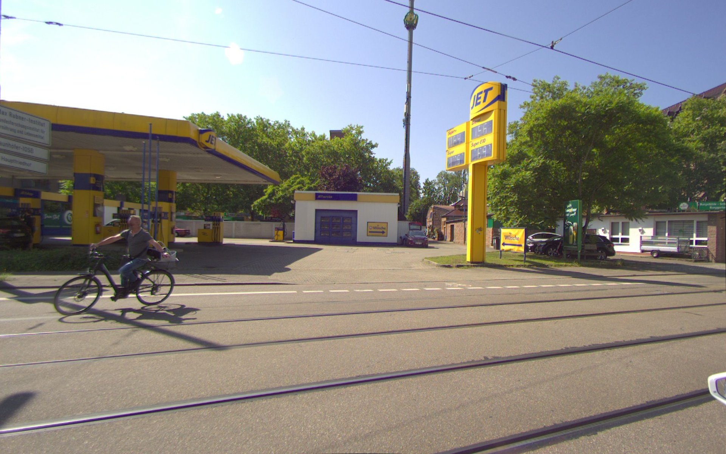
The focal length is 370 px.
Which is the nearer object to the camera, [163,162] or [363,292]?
[363,292]

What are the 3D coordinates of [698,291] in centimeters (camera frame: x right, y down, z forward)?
(961, 170, 1074)

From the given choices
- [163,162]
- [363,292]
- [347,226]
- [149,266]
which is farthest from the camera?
[347,226]

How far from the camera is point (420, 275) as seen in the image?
13188 millimetres

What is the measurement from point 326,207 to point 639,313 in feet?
91.7

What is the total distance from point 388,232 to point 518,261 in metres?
16.2

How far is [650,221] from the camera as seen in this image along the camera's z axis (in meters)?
29.7

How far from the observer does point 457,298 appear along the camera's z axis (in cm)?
852

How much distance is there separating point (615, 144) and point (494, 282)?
671 inches

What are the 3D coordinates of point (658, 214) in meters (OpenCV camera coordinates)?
(22.90, -1.16, 29.15)

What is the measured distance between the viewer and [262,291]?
351 inches

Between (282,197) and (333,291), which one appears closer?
(333,291)

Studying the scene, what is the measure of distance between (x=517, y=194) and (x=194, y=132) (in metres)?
17.0

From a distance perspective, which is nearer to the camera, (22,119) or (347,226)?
(22,119)

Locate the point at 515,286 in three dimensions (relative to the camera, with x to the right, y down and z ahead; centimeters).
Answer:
(429, 158, 1066)

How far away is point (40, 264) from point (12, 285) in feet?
9.85

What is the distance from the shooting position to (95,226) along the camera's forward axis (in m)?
18.2

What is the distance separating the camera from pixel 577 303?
26.7 ft

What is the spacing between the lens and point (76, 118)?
45.8 ft

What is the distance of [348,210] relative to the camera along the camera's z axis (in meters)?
33.4

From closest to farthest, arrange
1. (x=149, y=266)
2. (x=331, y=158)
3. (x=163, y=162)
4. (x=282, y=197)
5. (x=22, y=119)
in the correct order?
(x=149, y=266), (x=22, y=119), (x=163, y=162), (x=282, y=197), (x=331, y=158)

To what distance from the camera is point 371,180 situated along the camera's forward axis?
57.1 metres

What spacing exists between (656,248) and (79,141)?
36.6 metres
